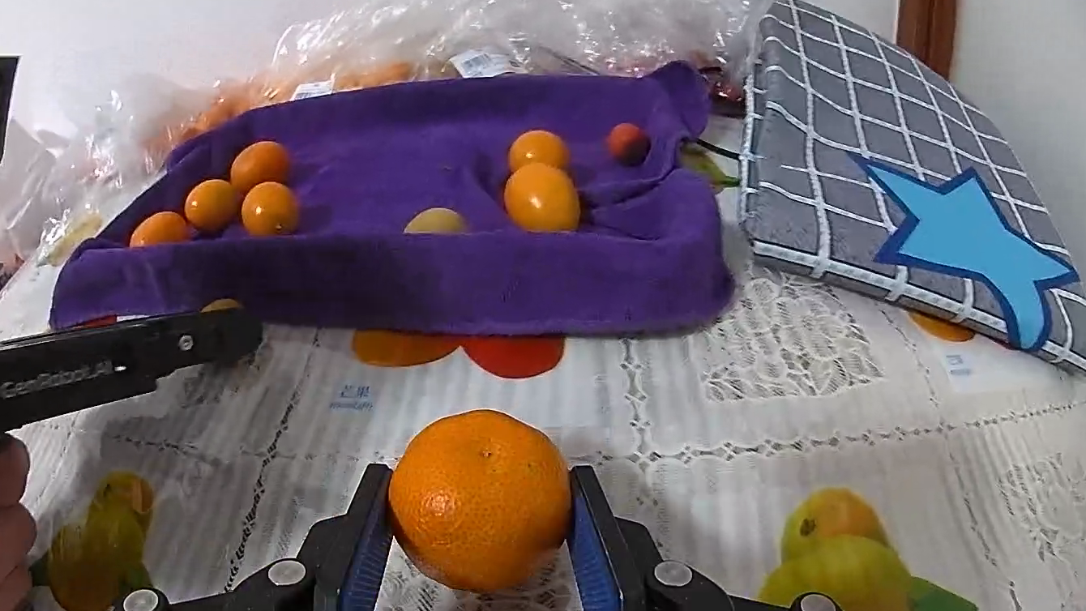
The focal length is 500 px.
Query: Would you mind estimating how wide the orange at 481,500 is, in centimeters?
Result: Best guess: 3.9 centimeters.
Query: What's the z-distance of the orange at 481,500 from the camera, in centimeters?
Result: The camera is 9.6 centimeters from the orange at 481,500.
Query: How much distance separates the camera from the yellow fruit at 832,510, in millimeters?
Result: Roughly 116 millimeters from the viewpoint.
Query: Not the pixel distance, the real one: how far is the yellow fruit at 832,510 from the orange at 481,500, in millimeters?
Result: Close to 109 millimeters.
